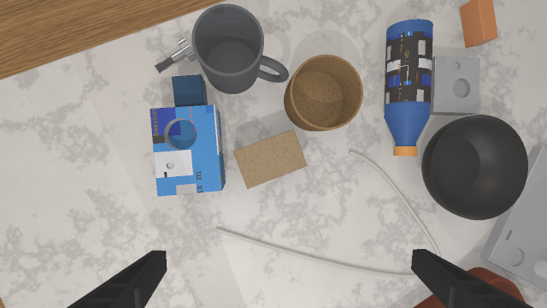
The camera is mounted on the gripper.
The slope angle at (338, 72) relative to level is 88 degrees.
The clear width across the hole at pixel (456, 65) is 1.0 centimeters.
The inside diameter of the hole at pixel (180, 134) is 3.5 centimeters.
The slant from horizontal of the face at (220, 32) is 90 degrees.
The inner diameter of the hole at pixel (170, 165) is 0.8 centimeters.
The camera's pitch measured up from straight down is 6 degrees.
